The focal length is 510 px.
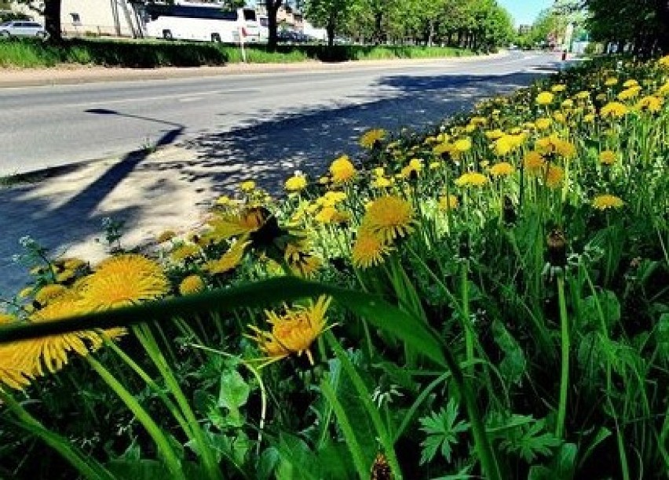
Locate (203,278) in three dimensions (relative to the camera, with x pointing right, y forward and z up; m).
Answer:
(-0.62, 2.40, -0.18)

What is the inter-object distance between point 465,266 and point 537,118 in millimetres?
4034

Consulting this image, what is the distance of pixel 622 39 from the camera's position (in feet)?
44.0

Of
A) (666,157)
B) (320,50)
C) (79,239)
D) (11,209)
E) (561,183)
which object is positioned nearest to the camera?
(561,183)

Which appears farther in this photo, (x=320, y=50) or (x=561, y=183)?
(x=320, y=50)

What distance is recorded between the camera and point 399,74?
23.1 m

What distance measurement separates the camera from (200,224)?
448 cm

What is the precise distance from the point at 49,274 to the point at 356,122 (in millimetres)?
7585

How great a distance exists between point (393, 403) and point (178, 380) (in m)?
0.75

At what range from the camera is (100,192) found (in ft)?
18.0

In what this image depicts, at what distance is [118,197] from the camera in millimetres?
5344

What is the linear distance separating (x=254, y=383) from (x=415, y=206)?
4.05 ft

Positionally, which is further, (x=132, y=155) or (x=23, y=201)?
(x=132, y=155)

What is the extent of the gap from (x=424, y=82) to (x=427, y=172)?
603 inches

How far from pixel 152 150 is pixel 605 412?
7.30 metres

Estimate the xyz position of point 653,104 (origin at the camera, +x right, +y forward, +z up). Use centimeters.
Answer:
(167, 265, 71)

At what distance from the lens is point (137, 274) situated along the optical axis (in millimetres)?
960

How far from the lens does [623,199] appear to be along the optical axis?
8.04ft

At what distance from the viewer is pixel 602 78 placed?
21.6 ft

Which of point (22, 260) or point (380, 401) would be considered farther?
point (22, 260)

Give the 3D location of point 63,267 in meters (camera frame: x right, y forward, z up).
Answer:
(-1.22, 2.28, -0.12)

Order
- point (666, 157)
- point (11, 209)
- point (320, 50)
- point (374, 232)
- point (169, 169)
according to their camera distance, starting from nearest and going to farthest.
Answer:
1. point (374, 232)
2. point (666, 157)
3. point (11, 209)
4. point (169, 169)
5. point (320, 50)

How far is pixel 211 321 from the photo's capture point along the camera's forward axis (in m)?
2.20
